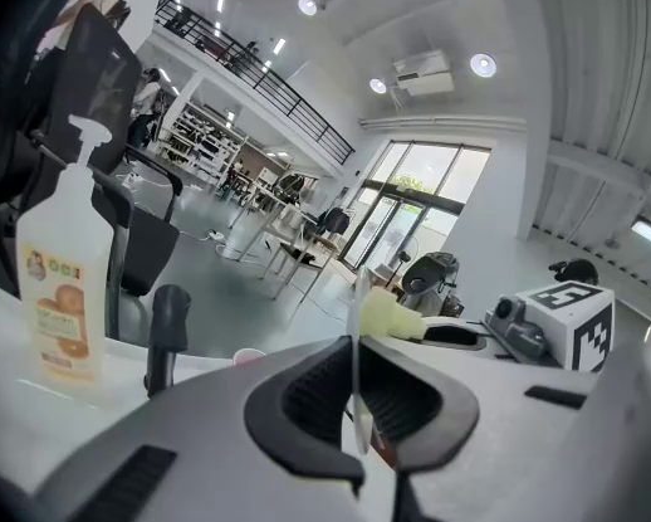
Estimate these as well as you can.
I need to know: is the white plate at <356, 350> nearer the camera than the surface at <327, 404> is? No
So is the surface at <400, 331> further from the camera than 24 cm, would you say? No
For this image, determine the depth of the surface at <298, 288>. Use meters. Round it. Maybe 2.18 m.
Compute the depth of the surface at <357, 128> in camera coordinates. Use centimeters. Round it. I'd say 559 cm.
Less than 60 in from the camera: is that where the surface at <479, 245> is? No
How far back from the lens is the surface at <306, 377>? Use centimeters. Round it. Estimated at 7 cm.
